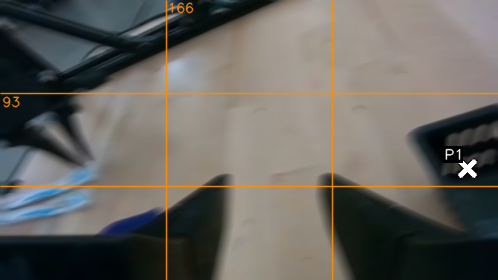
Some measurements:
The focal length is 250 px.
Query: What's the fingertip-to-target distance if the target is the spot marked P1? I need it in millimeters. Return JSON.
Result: {"value_mm": 133}
